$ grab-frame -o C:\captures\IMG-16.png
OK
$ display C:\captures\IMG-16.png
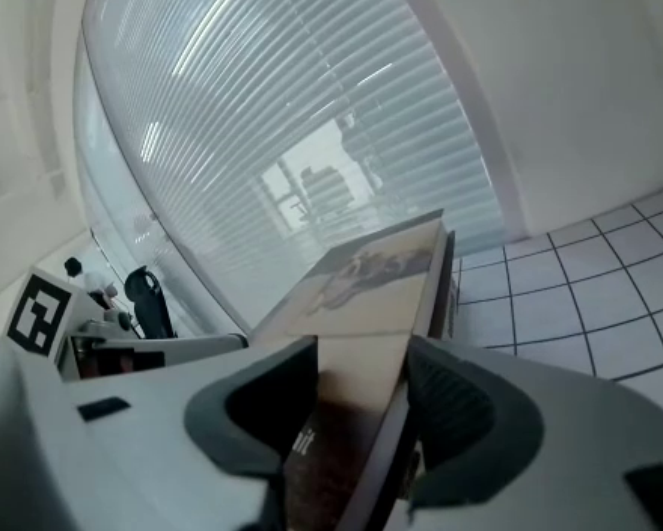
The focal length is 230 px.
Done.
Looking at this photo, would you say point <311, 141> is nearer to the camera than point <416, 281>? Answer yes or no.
No.
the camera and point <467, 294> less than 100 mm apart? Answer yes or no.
No.
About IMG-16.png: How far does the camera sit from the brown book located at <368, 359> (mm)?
~104 mm.
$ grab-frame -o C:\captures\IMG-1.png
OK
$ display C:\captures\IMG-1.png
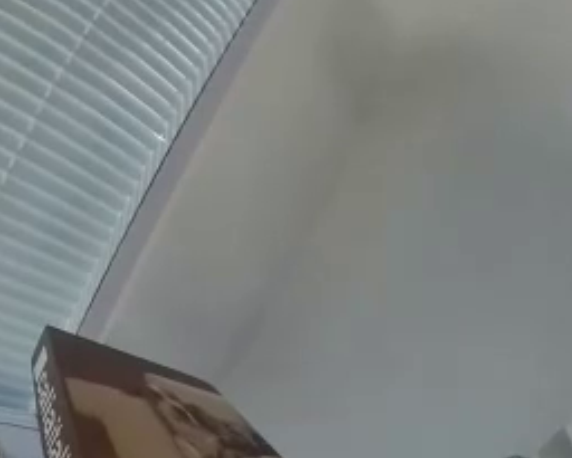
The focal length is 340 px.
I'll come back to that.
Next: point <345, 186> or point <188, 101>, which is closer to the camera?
Point <188, 101>.
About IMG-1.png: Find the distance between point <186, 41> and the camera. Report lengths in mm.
~440 mm.
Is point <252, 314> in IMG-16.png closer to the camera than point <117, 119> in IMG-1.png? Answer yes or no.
No.
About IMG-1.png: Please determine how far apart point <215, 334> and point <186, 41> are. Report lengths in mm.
~414 mm.
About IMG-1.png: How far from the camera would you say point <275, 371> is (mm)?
~515 mm.
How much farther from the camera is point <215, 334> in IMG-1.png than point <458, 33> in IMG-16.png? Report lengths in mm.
349 mm.
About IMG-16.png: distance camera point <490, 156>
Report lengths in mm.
~225 mm.
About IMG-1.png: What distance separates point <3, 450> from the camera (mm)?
~196 mm.
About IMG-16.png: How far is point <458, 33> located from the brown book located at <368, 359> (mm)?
~329 mm.
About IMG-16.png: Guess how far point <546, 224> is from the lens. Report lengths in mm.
~231 mm.
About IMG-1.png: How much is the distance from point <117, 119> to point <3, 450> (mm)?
~402 mm.
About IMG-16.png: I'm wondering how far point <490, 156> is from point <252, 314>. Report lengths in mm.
~941 mm.
